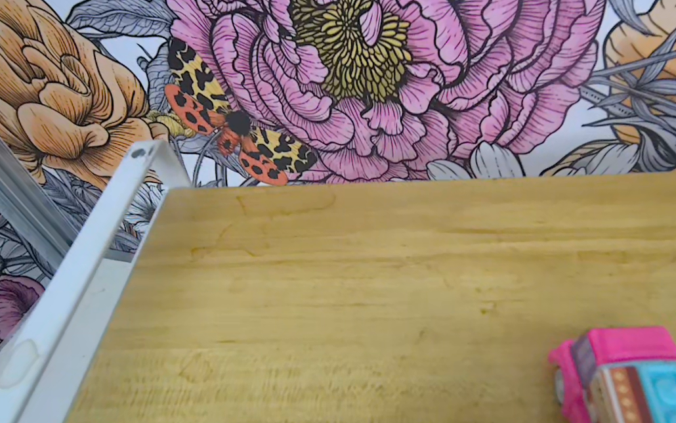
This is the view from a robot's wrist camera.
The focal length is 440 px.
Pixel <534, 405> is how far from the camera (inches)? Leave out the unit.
4.6
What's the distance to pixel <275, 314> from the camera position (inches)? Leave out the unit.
6.1
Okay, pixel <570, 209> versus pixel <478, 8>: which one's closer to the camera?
pixel <570, 209>
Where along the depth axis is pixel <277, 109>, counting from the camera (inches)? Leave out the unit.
17.1
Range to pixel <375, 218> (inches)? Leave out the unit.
7.0
